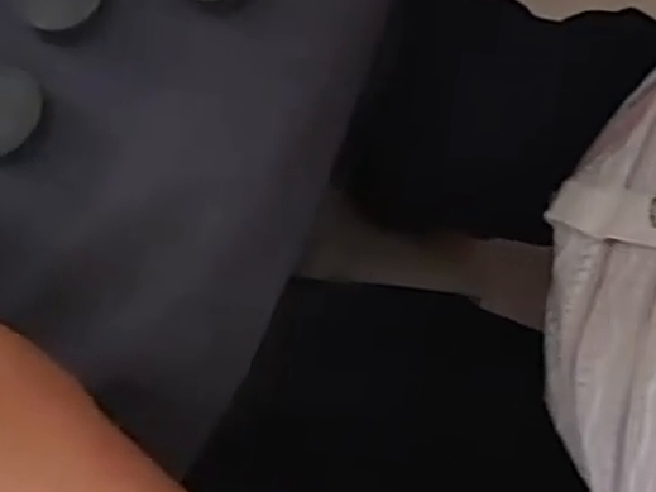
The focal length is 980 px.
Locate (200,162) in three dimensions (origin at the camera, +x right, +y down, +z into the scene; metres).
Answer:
(-0.044, -0.029, 0.339)

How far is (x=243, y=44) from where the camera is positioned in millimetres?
348

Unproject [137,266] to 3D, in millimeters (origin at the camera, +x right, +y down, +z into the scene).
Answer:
(-63, 6, 330)

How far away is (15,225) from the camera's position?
0.330m

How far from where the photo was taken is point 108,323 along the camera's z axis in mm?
324

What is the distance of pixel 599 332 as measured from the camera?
13.45 inches

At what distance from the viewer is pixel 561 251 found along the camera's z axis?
38.0 cm

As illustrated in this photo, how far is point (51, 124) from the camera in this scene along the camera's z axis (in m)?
0.337

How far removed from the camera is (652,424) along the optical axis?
27.8 centimetres

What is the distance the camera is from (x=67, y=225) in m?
0.331

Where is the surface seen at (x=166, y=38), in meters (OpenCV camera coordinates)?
(-0.057, -0.074, 0.345)

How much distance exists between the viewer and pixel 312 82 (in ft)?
1.146
